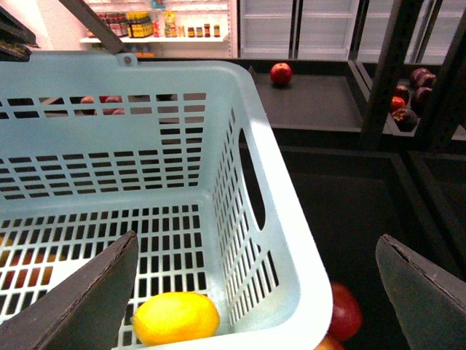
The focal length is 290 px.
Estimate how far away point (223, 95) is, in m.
0.31
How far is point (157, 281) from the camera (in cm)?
33.4
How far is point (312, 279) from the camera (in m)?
0.15
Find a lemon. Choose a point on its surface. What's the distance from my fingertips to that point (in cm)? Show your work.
Where the fingertips would meet: at (255, 243), depth: about 10.0 cm
Lemon: at (175, 318), depth: about 25.7 cm
Ahead = object depth - fingertip depth = 25.7 - 10.0 = 15.7 cm
Right of the fingertips: about -5.9 cm
Down from the fingertips: about 10.2 cm
Straight-line distance = sqrt(ahead^2 + right^2 + down^2) = sqrt(15.7^2 + (-5.9)^2 + 10.2^2) = 19.6 cm
